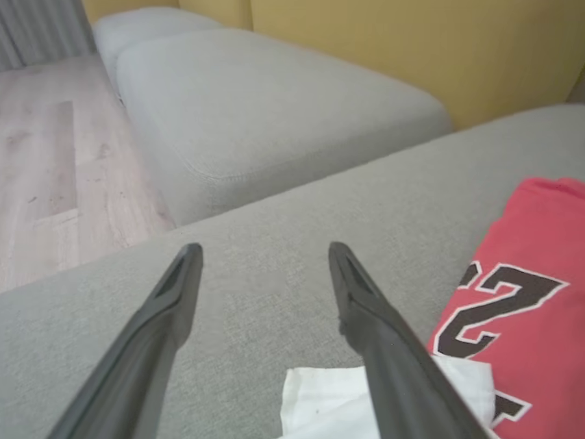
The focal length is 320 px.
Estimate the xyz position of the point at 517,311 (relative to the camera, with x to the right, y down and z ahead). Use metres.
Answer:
(0.127, 0.052, 0.185)

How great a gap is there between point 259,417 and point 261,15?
144.2cm

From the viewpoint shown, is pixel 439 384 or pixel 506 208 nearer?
pixel 439 384

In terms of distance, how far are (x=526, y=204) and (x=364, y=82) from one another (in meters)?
0.494

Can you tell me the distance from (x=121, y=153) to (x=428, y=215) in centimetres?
126.2

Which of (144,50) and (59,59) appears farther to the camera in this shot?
(59,59)

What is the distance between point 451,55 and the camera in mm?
667

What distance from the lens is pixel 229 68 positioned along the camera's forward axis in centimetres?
77.6

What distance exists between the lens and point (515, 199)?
0.311 metres

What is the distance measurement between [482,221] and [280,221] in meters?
0.189

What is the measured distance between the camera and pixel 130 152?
4.067 feet

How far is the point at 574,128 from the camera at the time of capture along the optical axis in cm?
47.4

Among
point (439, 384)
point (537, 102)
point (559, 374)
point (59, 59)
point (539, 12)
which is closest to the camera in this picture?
point (439, 384)

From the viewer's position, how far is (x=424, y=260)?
26.9cm

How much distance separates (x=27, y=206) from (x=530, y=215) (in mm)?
1294

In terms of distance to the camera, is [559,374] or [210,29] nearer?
[559,374]

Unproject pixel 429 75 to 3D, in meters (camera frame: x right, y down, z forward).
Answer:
(0.298, -0.315, 0.722)

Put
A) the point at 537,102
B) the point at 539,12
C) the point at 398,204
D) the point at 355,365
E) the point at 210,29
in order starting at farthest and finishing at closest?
the point at 210,29
the point at 537,102
the point at 539,12
the point at 398,204
the point at 355,365

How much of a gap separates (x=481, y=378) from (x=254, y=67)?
0.790m

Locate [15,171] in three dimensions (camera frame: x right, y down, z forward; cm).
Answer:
(-110.2, -19.3, 114.7)

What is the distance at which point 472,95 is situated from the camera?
664 mm

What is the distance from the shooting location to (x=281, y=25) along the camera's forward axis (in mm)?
1168

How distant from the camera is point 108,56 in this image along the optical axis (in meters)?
1.369
